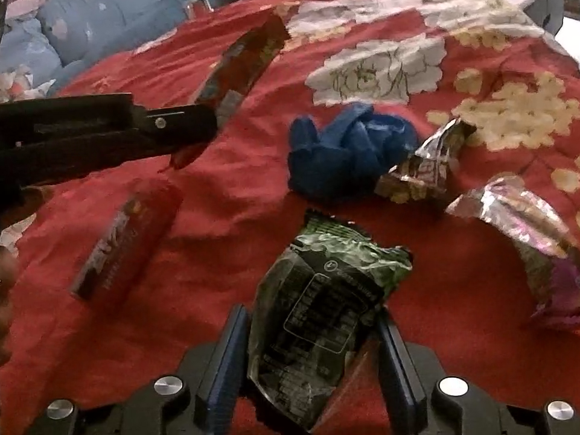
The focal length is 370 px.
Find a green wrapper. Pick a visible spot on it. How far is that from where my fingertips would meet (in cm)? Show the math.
Where the fingertips would meet: pixel (313, 326), depth ≈ 12.9 cm
Green wrapper: pixel (323, 311), depth ≈ 11.0 cm
Ahead = object depth − fingertip depth = 11.0 − 12.9 = -1.9 cm
Right of the fingertips ≈ 0.3 cm
Down from the fingertips ≈ -1.0 cm
Straight-line distance = √(ahead² + right² + down²) = √((-1.9)² + 0.3² + (-1.0)²) = 2.2 cm
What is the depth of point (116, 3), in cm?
185.5
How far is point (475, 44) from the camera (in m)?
0.233
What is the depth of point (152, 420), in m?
0.064
